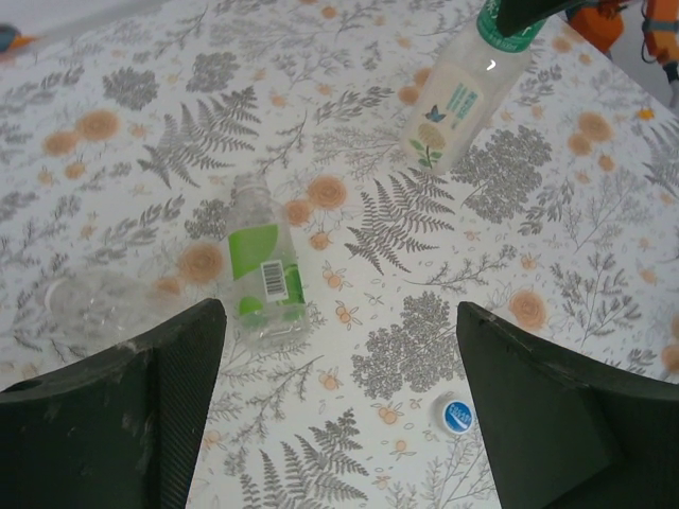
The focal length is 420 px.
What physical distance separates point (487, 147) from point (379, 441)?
1.146ft

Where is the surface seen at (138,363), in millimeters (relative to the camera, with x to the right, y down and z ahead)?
(-44, 24, 92)

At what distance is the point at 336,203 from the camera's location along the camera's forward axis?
0.437 metres

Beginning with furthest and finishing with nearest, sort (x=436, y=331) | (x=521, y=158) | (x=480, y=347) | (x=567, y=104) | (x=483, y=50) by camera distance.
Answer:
1. (x=567, y=104)
2. (x=521, y=158)
3. (x=436, y=331)
4. (x=483, y=50)
5. (x=480, y=347)

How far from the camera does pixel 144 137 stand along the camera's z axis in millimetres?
437

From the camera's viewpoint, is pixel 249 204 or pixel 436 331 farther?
pixel 436 331

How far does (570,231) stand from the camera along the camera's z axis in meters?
0.462

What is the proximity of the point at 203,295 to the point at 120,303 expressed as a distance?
0.072 metres

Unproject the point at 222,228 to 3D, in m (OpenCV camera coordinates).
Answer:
(-0.112, -0.027, 0.410)

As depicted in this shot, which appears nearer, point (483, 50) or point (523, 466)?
point (523, 466)

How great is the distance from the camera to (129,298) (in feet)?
1.223

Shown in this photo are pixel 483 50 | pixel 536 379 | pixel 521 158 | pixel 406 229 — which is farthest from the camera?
pixel 521 158

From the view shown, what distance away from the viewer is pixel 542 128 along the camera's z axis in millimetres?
515

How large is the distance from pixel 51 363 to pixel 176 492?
12.10 inches

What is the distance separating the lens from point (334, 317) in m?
0.390

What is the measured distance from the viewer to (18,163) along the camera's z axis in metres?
0.408

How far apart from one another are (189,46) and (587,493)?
0.556 meters

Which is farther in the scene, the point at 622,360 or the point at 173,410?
the point at 622,360

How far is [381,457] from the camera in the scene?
350mm

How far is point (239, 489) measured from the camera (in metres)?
0.328

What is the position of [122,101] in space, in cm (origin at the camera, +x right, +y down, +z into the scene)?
(-23.3, -16.9, 45.1)

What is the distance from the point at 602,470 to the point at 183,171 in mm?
430

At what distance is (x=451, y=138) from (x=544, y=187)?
7.29 inches
